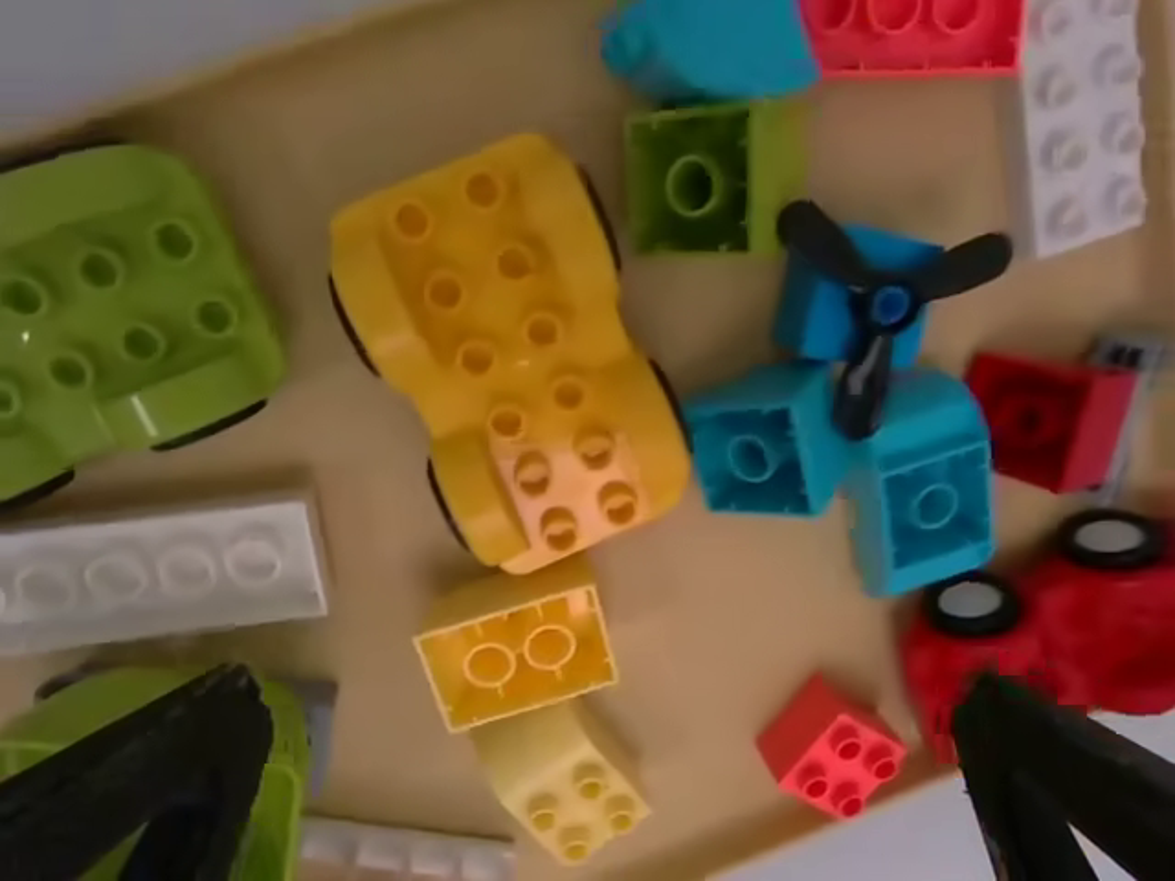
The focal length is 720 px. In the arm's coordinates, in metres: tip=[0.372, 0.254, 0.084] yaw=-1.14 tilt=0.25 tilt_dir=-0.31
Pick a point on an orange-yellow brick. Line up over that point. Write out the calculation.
Orange-yellow brick: pixel (518, 648)
Going straight down, the gripper lands at: (548, 502)
Gap right in the picture ≈ -0.008 m
Gap up in the picture ≈ -0.041 m
Picture right, in the arm's axes = (cos(yaw), sin(yaw)) = (cos(-1.14), sin(-1.14)) = (0.418, -0.909)
Picture up, in the arm's axes = (-sin(yaw), cos(yaw)) = (0.909, 0.418)
Move = gap right × picture right + gap up × picture up = -0.008 × (0.418, -0.909) + (-0.041) × (0.909, 0.418) = (-0.041, -0.010) m
New position = tip + move = (0.372, 0.254) + (-0.041, -0.010) = (0.331, 0.244) m
Distance to move = √((-0.041)² + (-0.010)²) = 0.042 m
Lined up before the move (within 0.02 m)? 0.042 ≥ 0.02, so no
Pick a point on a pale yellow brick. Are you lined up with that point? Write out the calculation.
Pale yellow brick: pixel (560, 780)
Going straight down, the gripper lands at: (548, 502)
Gap right in the picture ≈ 0.003 m
Gap up in the picture ≈ -0.090 m
Picture right, in the arm's axes = (cos(yaw), sin(yaw)) = (cos(-1.14), sin(-1.14)) = (0.418, -0.909)
Picture up, in the arm's axes = (-sin(yaw), cos(yaw)) = (0.909, 0.418)
Move = gap right × picture right + gap up × picture up = 0.003 × (0.418, -0.909) + (-0.090) × (0.909, 0.418) = (-0.081, -0.040) m
New position = tip + move = (0.372, 0.254) + (-0.081, -0.040) = (0.291, 0.214) m
Distance to move = √((-0.081)² + (-0.040)²) = 0.090 m
Lined up (within 0.02 m)? 0.090 ≥ 0.02, so no
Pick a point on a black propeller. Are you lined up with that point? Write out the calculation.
Black propeller: pixel (871, 303)
Going straight down, the gripper lands at: (548, 502)
Gap right in the picture ≈ 0.078 m
Gap up in the picture ≈ 0.046 m
Picture right, in the arm's axes = (cos(yaw), sin(yaw)) = (cos(-1.14), sin(-1.14)) = (0.418, -0.909)
Picture up, in the arm's axes = (-sin(yaw), cos(yaw)) = (0.909, 0.418)
Move = gap right × picture right + gap up × picture up = 0.078 × (0.418, -0.909) + 0.046 × (0.909, 0.418) = (0.074, -0.052) m
New position = tip + move = (0.372, 0.254) + (0.074, -0.052) = (0.446, 0.202) m
Distance to move = √(0.074² + (-0.052)²) = 0.090 m
Lined up (within 0.02 m)? 0.090 ≥ 0.02, so no
